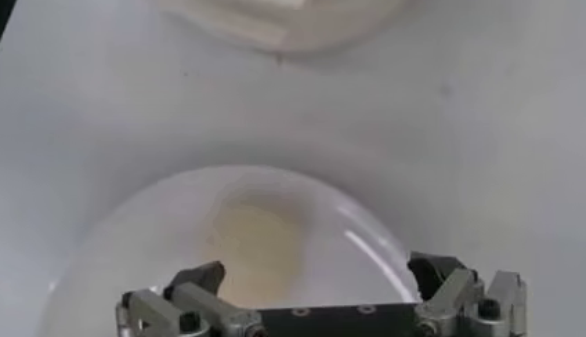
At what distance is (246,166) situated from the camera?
375mm

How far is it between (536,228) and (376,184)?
6.14 inches

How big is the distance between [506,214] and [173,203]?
0.30 metres

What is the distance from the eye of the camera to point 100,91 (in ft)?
1.26

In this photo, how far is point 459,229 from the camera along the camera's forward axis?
0.41 metres

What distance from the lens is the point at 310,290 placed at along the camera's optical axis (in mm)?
381

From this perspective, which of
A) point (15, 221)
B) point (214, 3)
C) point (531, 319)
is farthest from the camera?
point (531, 319)

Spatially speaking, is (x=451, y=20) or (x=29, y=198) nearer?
(x=29, y=198)

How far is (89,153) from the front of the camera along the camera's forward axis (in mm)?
378

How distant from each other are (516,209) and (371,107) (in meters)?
0.16

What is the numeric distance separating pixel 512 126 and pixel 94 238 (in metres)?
0.38

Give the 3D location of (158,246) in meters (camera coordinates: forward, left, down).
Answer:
(0.368, 0.109, 0.063)

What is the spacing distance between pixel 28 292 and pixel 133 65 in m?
0.20

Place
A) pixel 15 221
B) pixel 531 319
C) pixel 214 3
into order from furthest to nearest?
pixel 531 319 > pixel 15 221 > pixel 214 3

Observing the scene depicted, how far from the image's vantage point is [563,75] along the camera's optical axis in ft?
1.44

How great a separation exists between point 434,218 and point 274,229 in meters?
0.14

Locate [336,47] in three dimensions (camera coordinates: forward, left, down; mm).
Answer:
(416, -40, -111)

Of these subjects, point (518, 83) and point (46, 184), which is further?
point (518, 83)

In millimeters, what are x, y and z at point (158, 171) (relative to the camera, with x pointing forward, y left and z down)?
(383, 113, 3)

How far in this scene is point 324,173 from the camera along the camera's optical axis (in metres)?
0.40

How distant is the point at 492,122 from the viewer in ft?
1.39

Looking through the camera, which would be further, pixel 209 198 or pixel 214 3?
pixel 209 198

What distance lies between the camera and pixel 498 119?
0.43m
